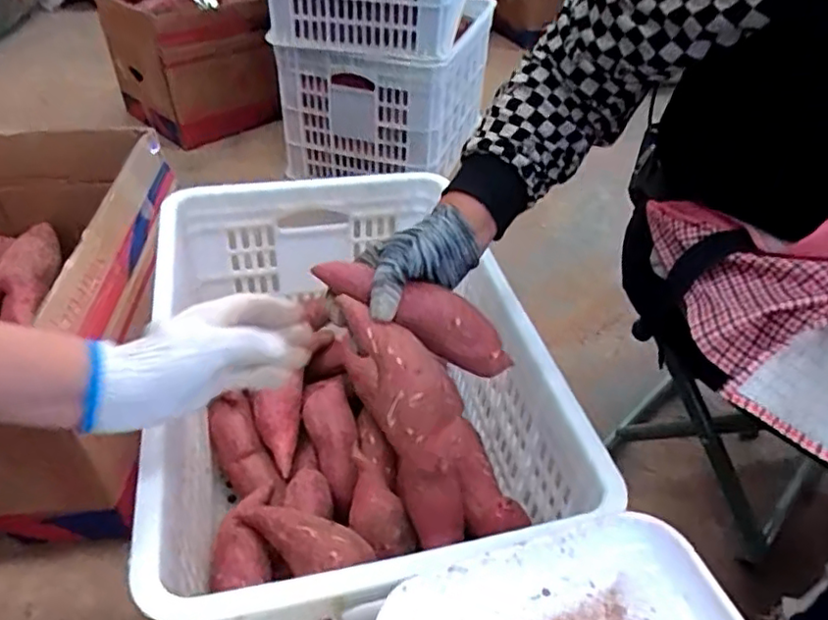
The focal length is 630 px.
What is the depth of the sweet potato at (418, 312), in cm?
55.7
